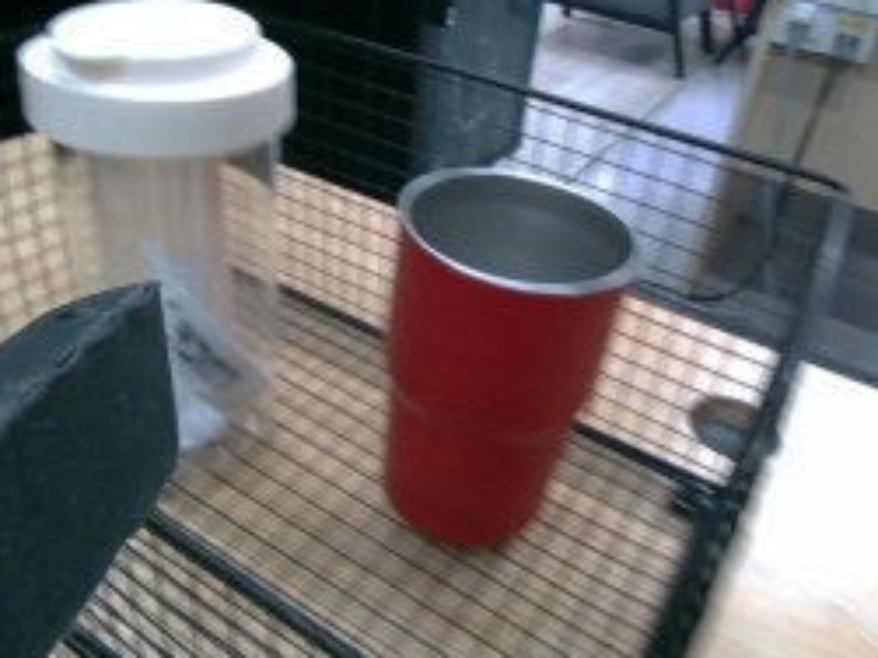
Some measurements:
the tumbler at (498, 351) range from camera: 24.0 cm
the tumbler at (498, 351) - width: 7.4 cm
length estimate for the tumbler at (498, 351): 14.7 cm
